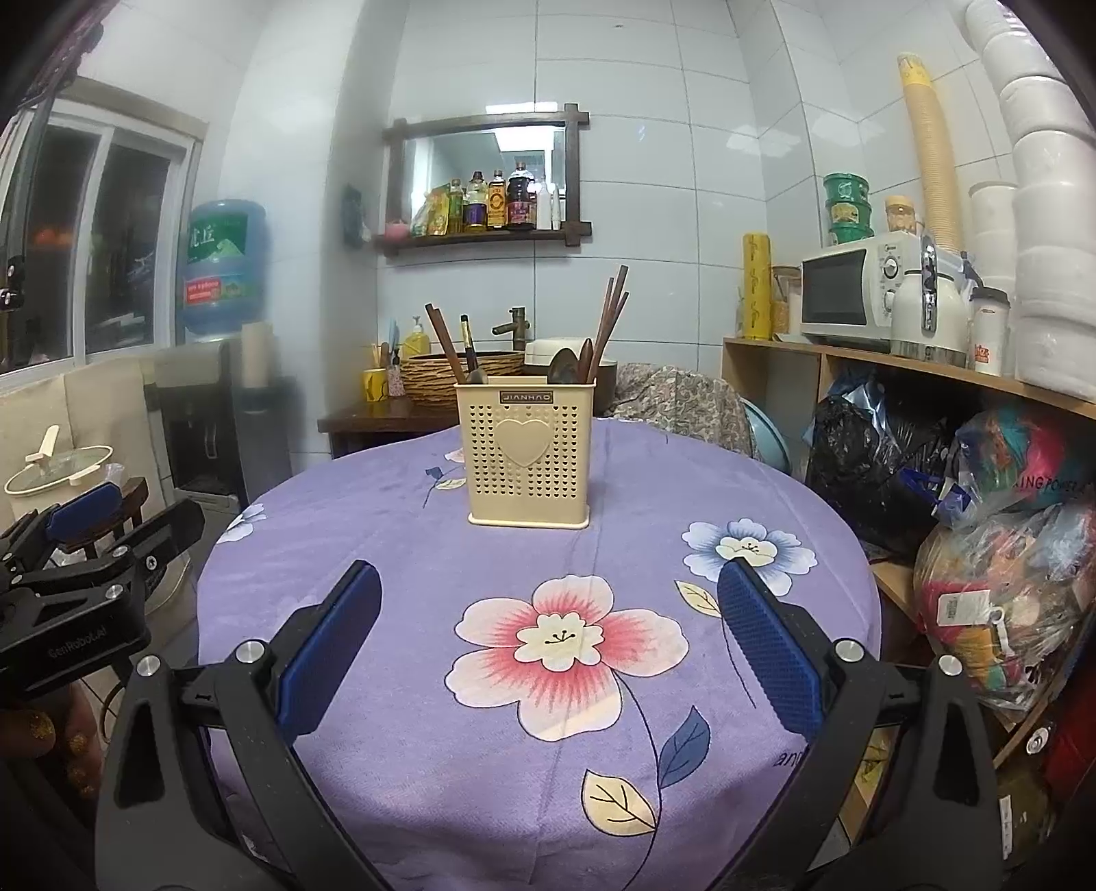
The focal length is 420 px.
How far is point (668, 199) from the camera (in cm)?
129.2
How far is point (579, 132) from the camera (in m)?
1.23
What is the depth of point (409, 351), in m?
1.38
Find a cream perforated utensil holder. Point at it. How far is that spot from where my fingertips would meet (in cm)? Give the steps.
Where the fingertips would meet: at (553, 558), depth ≈ 12.9 cm
Cream perforated utensil holder: at (522, 428), depth ≈ 41.5 cm
Ahead = object depth - fingertip depth = 41.5 - 12.9 = 28.6 cm
Right of the fingertips ≈ -2.7 cm
Down from the fingertips ≈ -5.0 cm
Distance = √(ahead² + right² + down²) = √(28.6² + (-2.7)² + (-5.0)²) = 29.2 cm
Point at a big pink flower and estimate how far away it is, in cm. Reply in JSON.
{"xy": [553, 654], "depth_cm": 25.9}
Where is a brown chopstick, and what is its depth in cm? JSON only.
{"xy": [436, 314], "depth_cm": 41.0}
